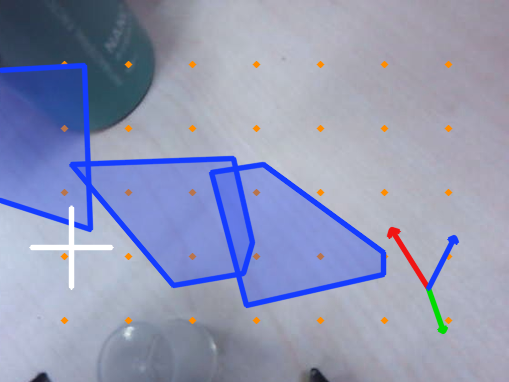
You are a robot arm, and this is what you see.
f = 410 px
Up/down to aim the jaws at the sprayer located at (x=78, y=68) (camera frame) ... up
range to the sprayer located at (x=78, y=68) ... 11.6 cm
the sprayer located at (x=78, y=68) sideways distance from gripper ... left by 3.3 cm
